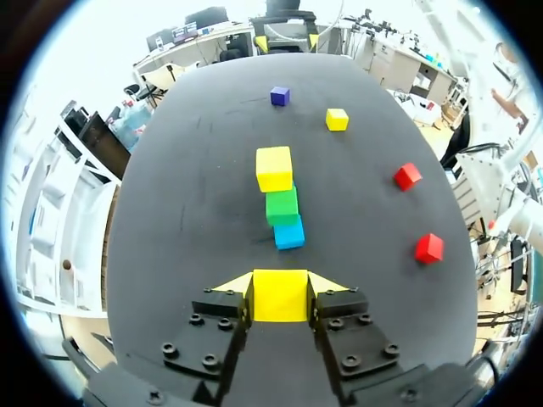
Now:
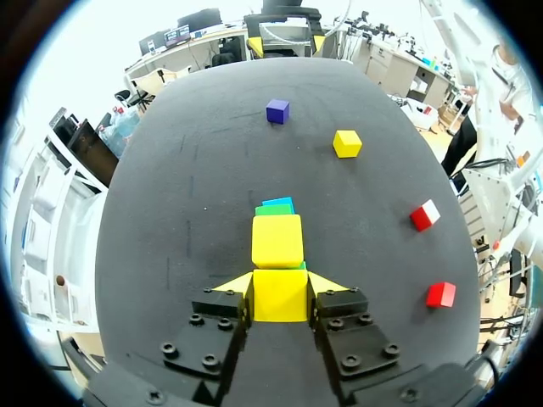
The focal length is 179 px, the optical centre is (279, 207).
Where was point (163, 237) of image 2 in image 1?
[181, 194]
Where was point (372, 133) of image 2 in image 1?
[361, 112]
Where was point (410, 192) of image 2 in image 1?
[394, 157]
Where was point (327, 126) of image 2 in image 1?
[322, 107]
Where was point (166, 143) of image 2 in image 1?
[183, 124]
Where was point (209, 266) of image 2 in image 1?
[220, 212]
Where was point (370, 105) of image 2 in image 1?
[362, 91]
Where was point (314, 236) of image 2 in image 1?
[307, 187]
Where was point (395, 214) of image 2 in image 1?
[380, 176]
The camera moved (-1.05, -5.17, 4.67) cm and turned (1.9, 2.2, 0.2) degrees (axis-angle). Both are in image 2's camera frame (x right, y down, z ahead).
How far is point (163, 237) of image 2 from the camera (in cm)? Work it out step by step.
In image 1: (181, 194)
Lens distortion: too large to triangulate
Depth ~ 19.9 cm
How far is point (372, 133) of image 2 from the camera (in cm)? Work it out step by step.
In image 1: (361, 112)
Lens distortion: too large to triangulate
Depth ~ 28.0 cm
